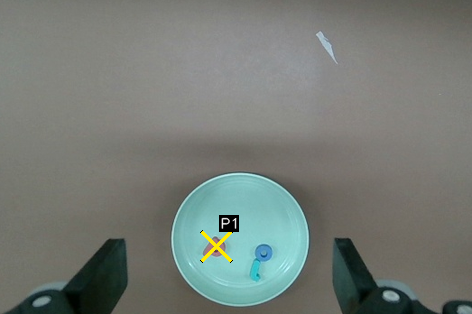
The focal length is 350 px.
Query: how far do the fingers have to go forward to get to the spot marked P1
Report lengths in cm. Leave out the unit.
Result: 34.4
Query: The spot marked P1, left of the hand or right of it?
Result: left
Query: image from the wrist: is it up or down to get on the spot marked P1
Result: down
